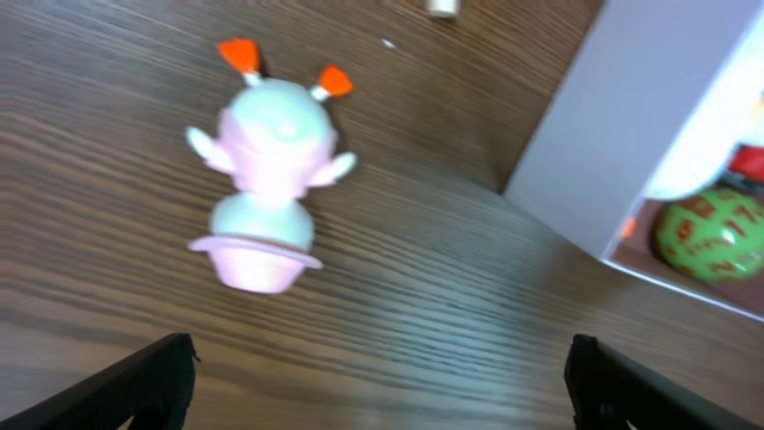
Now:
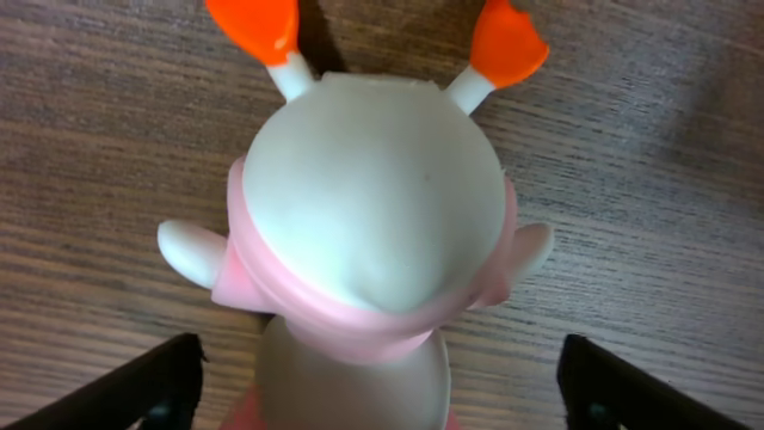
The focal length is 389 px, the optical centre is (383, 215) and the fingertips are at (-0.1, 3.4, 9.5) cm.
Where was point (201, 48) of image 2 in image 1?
[210, 66]
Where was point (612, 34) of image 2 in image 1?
[379, 85]
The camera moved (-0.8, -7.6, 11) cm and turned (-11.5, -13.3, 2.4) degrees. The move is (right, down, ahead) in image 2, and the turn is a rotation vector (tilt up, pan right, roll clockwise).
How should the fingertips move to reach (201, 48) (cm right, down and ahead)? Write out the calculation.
In image 1: (210, 66)
Lens distortion: small
Without the rotation = (210, 66) rotated by (11.5, 13.3, -2.4) degrees = (291, -10)
Disparity in x = 291 - 201 = 90 px
Pixels from centre = 291 - 383 = -92 px
Depth = (focal length * move right - pixels from centre * move ahead) / disparity = (389 * (-0.8) - (-92) * 11) / 90 = (-311.2 - (-1012)) / 90 = 700.8 / 90 = 7.8 cm
Right of the camera = (x - centre x) * depth / focal length = (201 - 383) * 7.8 / 389 = -3.6 cm
Down from the camera = (y - centre y) * depth / focal length = (48 - 215) * 7.8 / 389 = -3.3 cm
From the fingertips = (right, down, depth) - fingertips = (-3.6, -3.3, 7.8) - (-0.1, 3.4, 9.5) = (-3.5, -6.7, -1.7) cm
Is that point where the fingertips would close? no
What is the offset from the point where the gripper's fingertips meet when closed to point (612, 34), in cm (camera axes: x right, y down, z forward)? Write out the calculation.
In image 1: (379, 85)
Lens distortion: small
Without the rotation = (379, 85) rotated by (11.5, 13.3, -2.4) degrees = (467, -16)
Disparity in x = 467 - 612 = -145 px
Pixels from centre = 467 - 383 = 84 px
Depth = (focal length * move right - pixels from centre * move ahead) / disparity = (389 * (-0.8) - 84 * 11) / (-145) = (-311.2 - 924) / (-145) = -1235.2 / (-145) = 8.5 cm
Right of the camera = (x - centre x) * depth / focal length = (612 - 383) * 8.5 / 389 = 5.0 cm
Down from the camera = (y - centre y) * depth / focal length = (34 - 215) * 8.5 / 389 = -4.0 cm
From the fingertips = (right, down, depth) - fingertips = (5.0, -4.0, 8.5) - (-0.1, 3.4, 9.5) = (5.1, -7.4, -1.0) cm
Is that point where the fingertips would close? no
